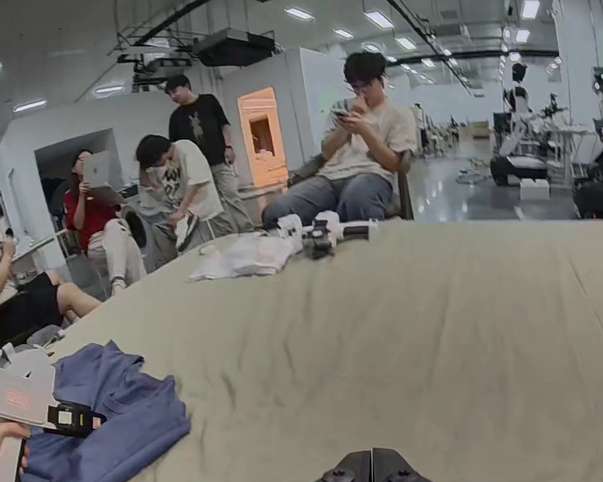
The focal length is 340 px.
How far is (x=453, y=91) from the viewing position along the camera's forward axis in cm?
647.5

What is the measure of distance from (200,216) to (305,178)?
101.4cm

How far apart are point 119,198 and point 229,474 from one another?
2.62 m

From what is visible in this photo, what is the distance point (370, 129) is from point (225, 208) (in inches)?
65.54

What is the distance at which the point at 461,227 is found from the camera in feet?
3.06

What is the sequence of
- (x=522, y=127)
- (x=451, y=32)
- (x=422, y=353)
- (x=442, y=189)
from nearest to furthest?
(x=422, y=353)
(x=522, y=127)
(x=442, y=189)
(x=451, y=32)

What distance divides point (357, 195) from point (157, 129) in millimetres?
7457

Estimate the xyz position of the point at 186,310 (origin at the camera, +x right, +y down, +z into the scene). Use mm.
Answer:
(-288, 160, 801)

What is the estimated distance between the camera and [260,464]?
1.047 feet

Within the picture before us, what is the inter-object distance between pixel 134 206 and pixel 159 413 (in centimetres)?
240.8

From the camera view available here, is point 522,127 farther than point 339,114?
Yes

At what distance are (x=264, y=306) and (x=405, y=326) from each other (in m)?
0.32

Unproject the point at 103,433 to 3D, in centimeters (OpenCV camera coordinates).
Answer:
(-30.2, 25.0, 38.3)

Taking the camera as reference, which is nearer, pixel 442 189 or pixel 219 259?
pixel 219 259

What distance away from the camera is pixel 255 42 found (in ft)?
21.91

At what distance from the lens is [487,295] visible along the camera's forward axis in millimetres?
536

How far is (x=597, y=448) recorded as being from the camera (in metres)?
0.20

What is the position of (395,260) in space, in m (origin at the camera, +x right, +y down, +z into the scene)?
(0.225, 0.044, 0.787)

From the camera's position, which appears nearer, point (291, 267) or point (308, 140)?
point (291, 267)

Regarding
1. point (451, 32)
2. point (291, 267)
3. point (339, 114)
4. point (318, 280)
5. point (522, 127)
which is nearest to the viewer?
point (318, 280)

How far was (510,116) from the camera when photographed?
334.4cm

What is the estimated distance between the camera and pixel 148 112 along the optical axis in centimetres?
723.9

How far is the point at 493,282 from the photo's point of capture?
573 mm
